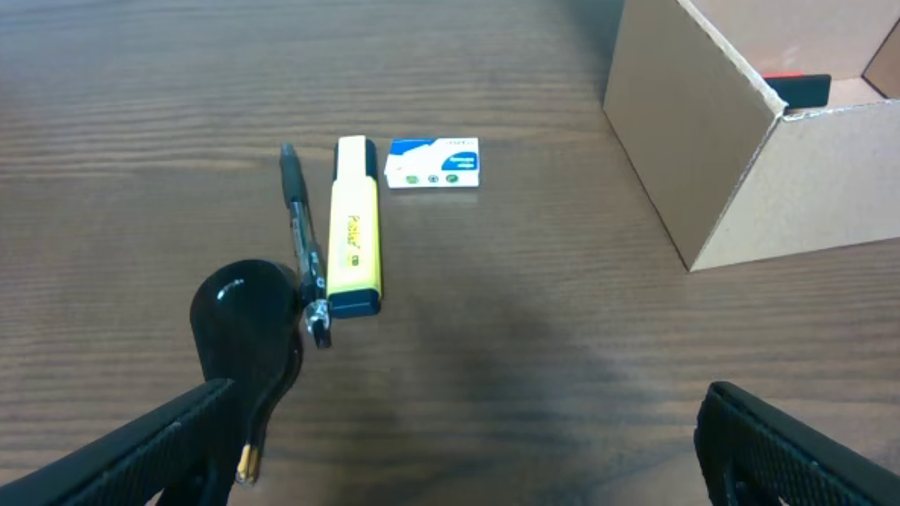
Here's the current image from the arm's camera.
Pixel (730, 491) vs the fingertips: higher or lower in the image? Lower
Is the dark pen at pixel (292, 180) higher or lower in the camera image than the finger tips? Higher
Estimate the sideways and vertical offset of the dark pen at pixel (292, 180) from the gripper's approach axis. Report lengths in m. Left by 0.100 m, then down by 0.025 m
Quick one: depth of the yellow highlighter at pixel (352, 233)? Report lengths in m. ~0.249 m
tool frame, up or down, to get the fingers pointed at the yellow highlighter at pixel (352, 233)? Down
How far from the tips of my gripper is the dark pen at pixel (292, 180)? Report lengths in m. ~0.221 m
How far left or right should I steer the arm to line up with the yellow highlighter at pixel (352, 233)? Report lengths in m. Left by 0.057 m
